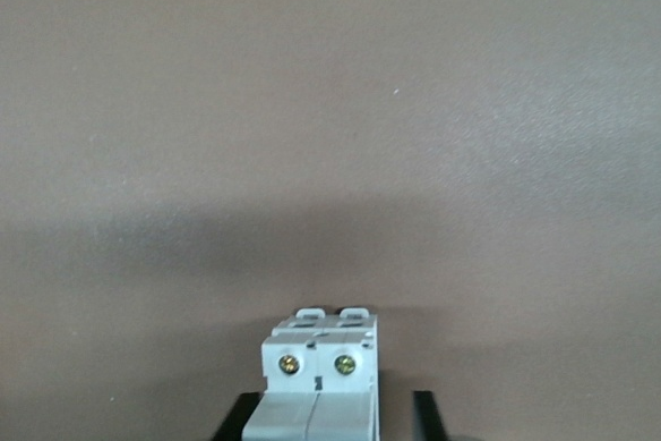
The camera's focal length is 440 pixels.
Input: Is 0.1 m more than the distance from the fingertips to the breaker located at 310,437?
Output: yes
